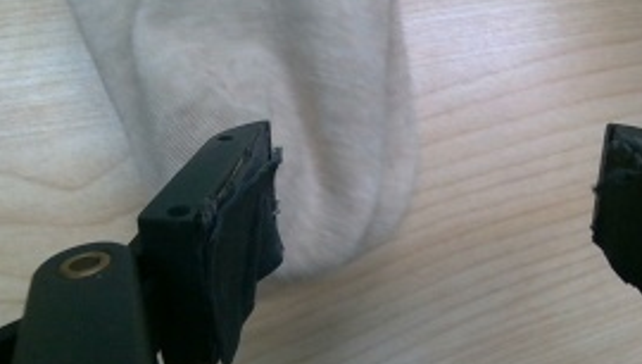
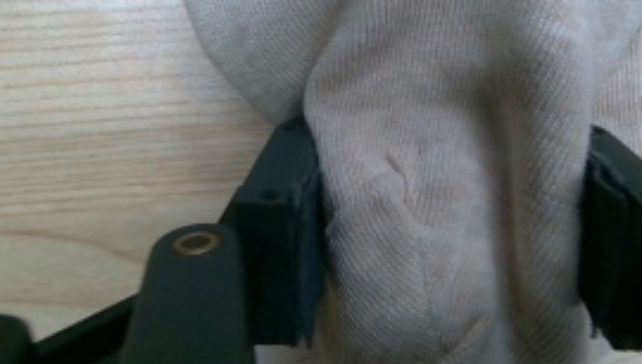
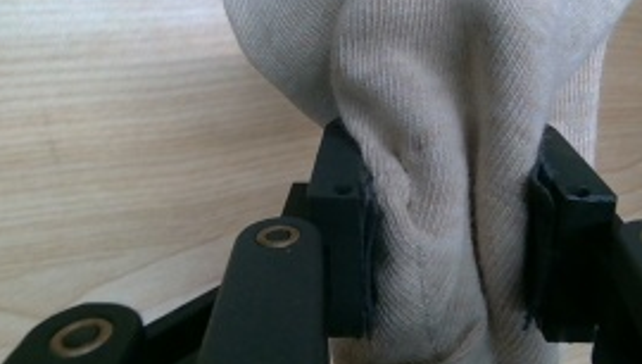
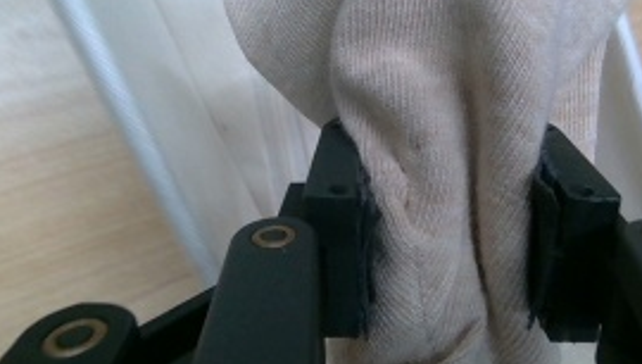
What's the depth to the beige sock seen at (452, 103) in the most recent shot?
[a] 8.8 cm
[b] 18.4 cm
a
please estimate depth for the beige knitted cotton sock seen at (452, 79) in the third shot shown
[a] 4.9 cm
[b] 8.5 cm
b
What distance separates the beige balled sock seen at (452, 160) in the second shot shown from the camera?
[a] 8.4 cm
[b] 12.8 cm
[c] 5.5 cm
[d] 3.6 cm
a
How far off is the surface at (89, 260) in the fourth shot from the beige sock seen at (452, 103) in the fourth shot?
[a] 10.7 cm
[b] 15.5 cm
b
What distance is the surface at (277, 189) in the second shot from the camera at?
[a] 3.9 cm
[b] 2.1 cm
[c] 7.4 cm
c
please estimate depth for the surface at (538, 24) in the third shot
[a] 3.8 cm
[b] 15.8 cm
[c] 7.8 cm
c
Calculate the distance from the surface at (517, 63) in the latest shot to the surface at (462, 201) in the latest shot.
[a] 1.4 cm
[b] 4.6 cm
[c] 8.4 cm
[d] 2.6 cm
d
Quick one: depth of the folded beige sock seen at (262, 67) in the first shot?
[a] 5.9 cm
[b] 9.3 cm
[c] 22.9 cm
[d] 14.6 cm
d
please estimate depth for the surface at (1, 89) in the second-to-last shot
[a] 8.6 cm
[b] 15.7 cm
b
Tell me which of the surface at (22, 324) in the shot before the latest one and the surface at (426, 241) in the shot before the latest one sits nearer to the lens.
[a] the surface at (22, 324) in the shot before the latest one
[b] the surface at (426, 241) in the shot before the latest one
b
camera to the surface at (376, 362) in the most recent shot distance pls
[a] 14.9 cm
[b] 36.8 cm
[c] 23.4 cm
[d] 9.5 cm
d
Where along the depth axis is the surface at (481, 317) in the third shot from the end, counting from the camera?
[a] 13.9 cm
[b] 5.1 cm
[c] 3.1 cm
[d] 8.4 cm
d
